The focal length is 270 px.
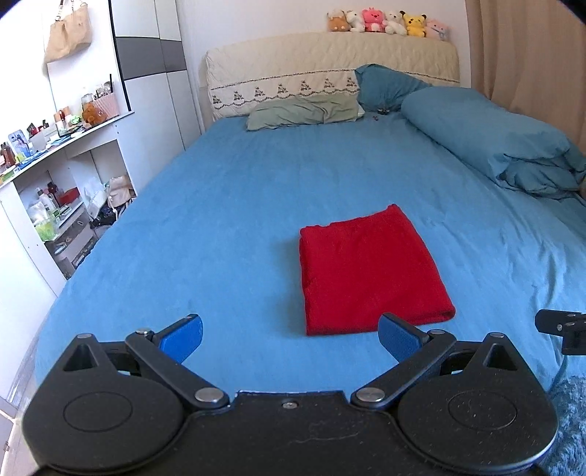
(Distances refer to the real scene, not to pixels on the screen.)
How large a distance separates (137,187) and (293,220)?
897 mm

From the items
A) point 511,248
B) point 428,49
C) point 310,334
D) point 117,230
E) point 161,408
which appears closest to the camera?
point 161,408

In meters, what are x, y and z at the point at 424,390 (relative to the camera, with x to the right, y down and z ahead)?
(0.035, 0.035, 0.059)

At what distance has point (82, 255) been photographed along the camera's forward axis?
1.033m

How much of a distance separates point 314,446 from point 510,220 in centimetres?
72.1

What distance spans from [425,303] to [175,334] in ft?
1.205

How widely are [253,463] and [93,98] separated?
4.519 ft

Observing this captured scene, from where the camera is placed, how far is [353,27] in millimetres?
1302

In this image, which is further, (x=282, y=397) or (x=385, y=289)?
(x=385, y=289)

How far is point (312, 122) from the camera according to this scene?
4.320ft

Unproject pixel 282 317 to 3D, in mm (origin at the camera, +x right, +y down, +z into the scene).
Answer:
(-13, 92, 403)

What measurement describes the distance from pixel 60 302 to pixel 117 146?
0.873 metres

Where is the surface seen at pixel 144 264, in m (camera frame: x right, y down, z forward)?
(-0.325, 0.019, 0.538)

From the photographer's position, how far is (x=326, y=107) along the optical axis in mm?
1297

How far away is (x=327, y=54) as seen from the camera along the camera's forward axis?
1.403 meters

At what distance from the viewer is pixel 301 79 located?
1507 millimetres

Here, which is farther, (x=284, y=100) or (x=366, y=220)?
(x=284, y=100)

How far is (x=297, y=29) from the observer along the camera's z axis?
135.3 centimetres

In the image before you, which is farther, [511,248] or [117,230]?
[117,230]

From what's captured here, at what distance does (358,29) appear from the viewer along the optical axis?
1299mm

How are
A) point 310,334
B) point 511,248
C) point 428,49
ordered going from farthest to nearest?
point 428,49 → point 511,248 → point 310,334

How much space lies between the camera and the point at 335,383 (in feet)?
1.019

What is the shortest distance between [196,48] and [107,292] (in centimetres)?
187.1
